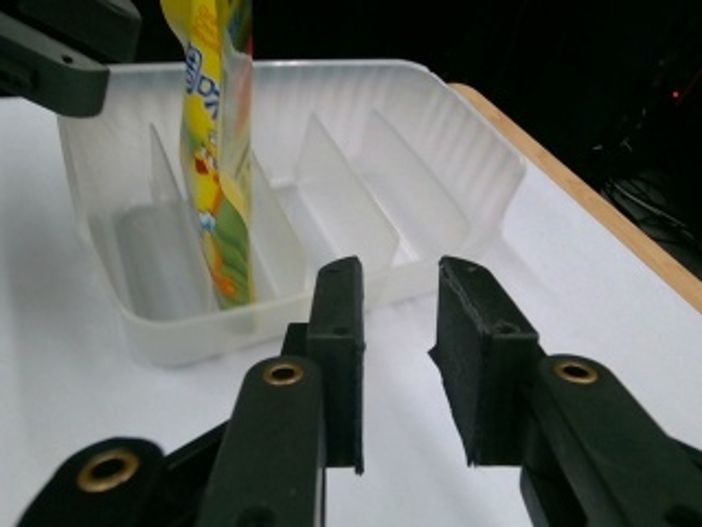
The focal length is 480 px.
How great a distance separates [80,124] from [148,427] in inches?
6.26

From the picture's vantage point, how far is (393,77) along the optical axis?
337 mm

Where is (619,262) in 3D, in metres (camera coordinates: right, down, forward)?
(0.224, -0.001, 0.392)

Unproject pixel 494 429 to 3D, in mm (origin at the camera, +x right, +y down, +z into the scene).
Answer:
(24, 27, 78)

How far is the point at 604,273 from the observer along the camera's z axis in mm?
377

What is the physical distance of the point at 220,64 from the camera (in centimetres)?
17.6

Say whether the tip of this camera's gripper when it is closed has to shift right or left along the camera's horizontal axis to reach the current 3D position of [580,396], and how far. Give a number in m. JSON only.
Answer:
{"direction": "right", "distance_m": 0.019}

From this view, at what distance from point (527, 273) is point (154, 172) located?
0.271 metres

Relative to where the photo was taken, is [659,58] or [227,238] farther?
[659,58]

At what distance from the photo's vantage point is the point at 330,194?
1.045 ft

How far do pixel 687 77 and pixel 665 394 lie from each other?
1763 mm

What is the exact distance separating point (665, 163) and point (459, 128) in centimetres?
180.3

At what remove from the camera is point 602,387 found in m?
0.063

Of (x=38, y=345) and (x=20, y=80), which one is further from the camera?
(x=38, y=345)

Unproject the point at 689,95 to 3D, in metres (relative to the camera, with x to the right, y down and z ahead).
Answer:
(1.180, -0.585, 1.629)

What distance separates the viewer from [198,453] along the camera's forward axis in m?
0.062

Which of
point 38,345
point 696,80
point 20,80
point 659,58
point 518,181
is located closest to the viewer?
point 20,80

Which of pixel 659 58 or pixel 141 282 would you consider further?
pixel 659 58

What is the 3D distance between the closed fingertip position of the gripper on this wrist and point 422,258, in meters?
0.218

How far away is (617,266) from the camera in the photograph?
15.20 inches

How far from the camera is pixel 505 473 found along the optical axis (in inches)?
9.82

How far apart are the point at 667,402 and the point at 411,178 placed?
0.222 meters

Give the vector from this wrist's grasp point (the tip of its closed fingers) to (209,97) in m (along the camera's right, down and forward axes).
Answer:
(-0.067, -0.074, 0.077)

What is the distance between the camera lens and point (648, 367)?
0.320m

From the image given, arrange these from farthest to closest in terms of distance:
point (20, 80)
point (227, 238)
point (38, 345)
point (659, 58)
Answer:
point (659, 58) > point (38, 345) > point (227, 238) > point (20, 80)

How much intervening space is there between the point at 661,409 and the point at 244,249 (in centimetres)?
28.0

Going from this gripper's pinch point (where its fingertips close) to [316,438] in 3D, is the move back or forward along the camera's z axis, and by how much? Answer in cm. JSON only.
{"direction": "back", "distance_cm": 5.7}
